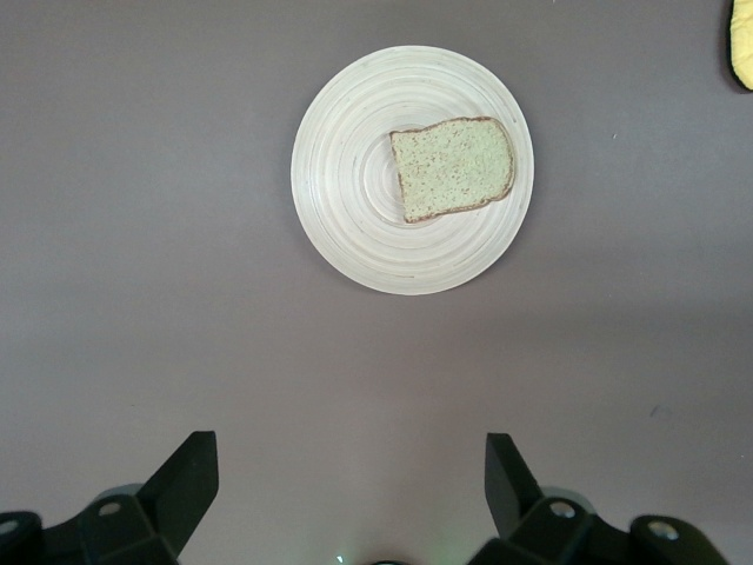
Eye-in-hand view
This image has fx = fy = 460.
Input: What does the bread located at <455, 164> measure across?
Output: 0.142 m
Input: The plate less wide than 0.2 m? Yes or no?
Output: no
